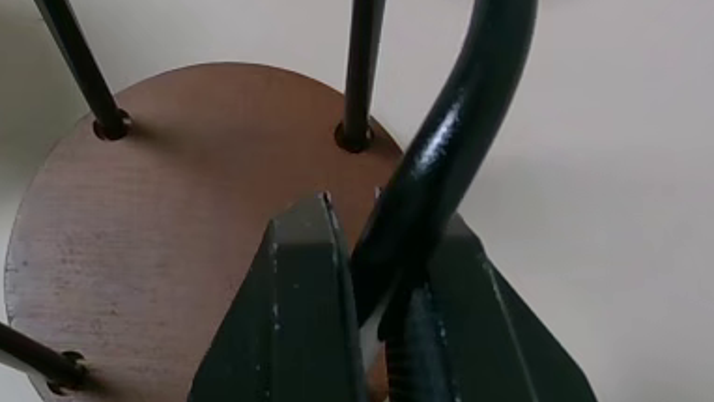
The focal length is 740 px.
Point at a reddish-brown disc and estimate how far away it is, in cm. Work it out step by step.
Position in the image: (172, 253)
Opposite edges: (47, 400), (297, 73)
Apparent size = √((297 − 47)² + (400 − 73)²) = 412 px
Physical size ≈ 9.5 cm
Distance from the camera = focal length × physical size ÷ apparent size = 740 × 9.5 ÷ 412 = 17.1 cm
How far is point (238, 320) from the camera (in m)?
0.070
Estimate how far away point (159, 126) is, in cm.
18.2
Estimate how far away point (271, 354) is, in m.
0.065
